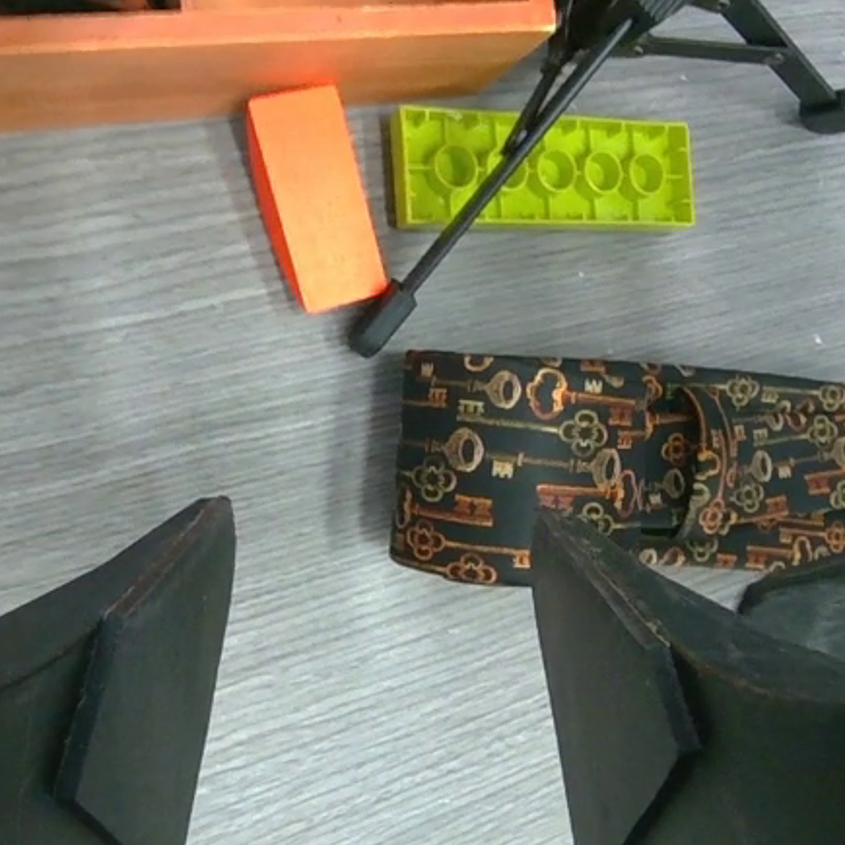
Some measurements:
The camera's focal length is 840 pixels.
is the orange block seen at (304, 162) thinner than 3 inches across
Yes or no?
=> Yes
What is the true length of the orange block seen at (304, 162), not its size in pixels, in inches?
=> 2.2 inches
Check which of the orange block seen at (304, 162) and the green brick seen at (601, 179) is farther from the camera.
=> The green brick
